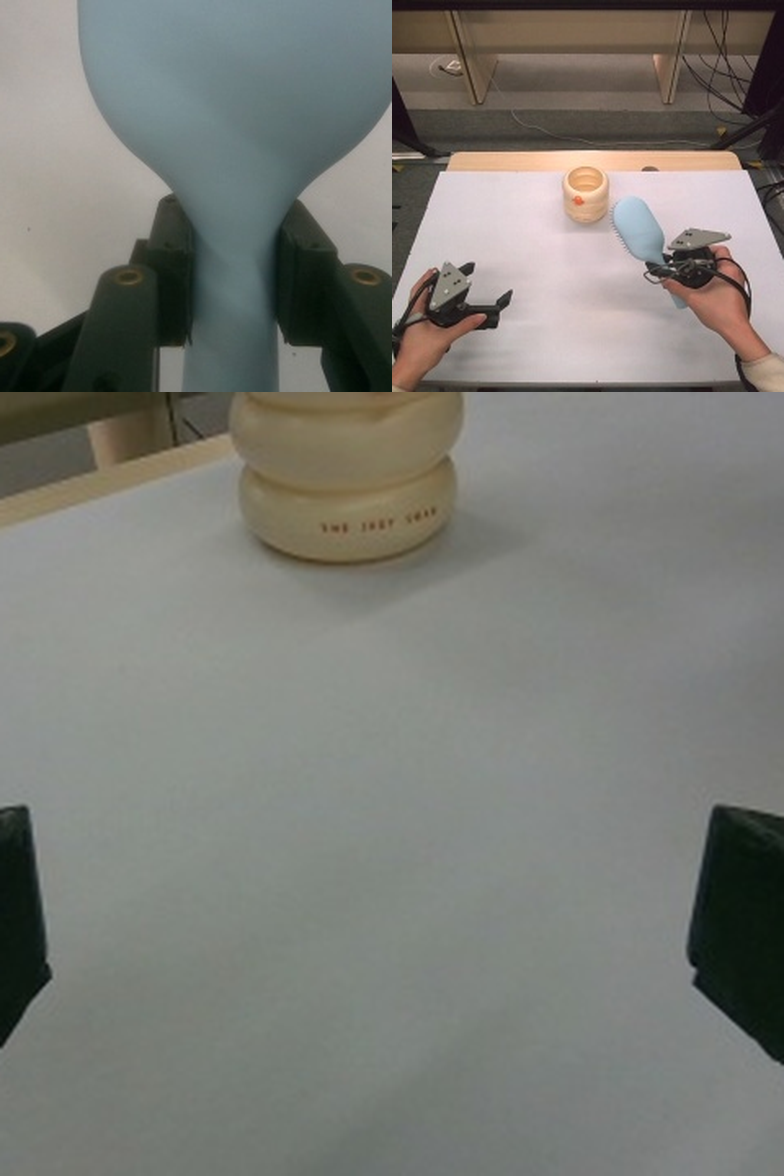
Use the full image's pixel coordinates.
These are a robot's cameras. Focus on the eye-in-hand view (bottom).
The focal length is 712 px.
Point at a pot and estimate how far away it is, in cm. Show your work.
Location: (347, 492)
Edges: (240, 478), (455, 478)
Span in the image = 455 - 240 = 215 px
True span ≈ 9.8 cm
Depth = focal length × true span / span in the image = 712 × 9.8 / 215 = 32.5 cm
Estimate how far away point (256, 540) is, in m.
0.35
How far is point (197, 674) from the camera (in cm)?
27.4
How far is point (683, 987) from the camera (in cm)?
17.2
